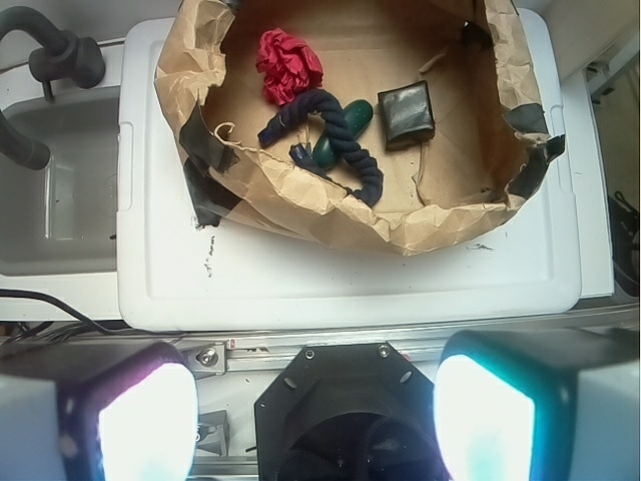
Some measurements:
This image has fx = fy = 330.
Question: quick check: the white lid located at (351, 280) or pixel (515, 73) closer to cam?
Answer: Pixel (515, 73) is nearer the lens.

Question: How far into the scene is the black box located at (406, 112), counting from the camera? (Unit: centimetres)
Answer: Looks like 27.3 centimetres.

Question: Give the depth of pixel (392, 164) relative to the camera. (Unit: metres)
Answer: Somewhere near 0.291 metres.

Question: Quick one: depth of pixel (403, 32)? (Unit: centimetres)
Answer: Close to 29.0 centimetres.

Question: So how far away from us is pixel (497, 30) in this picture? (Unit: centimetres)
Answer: I'd estimate 18.7 centimetres.

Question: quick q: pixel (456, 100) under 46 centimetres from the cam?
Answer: yep

